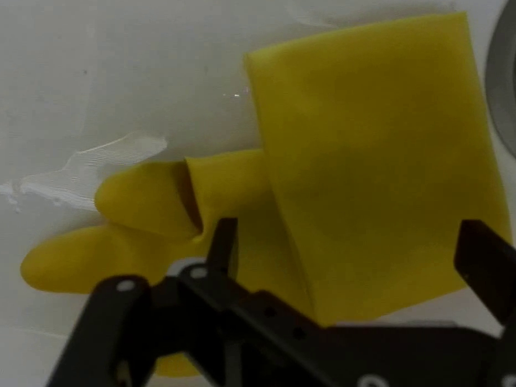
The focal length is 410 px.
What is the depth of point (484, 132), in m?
0.163
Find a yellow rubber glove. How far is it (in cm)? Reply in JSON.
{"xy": [370, 174], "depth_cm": 16.0}
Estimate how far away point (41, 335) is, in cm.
20.6
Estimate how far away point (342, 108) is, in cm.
15.4
